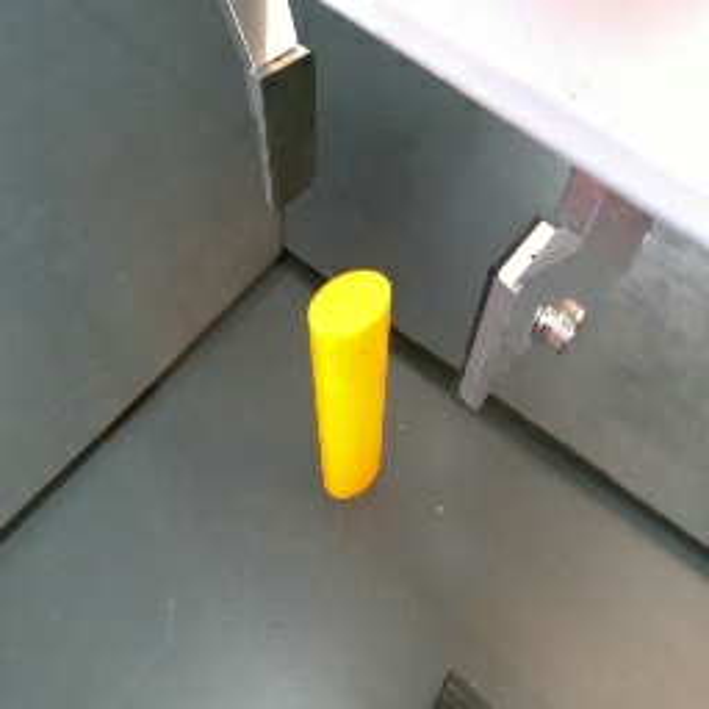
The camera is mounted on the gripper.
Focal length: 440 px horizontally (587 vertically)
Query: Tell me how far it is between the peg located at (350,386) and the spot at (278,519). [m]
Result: 0.087 meters
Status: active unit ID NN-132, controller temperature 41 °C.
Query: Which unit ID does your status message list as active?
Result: NN-132
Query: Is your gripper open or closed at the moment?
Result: It looks open, with a gap between the two metal fingers.
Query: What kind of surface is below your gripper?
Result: A smooth, dark grey surface
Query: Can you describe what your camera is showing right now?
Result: A yellow, rounded upright piece stands on a dark grey surface near a corner between two dark walls, with metal gripper fingers and a pale panel at the top of the view.
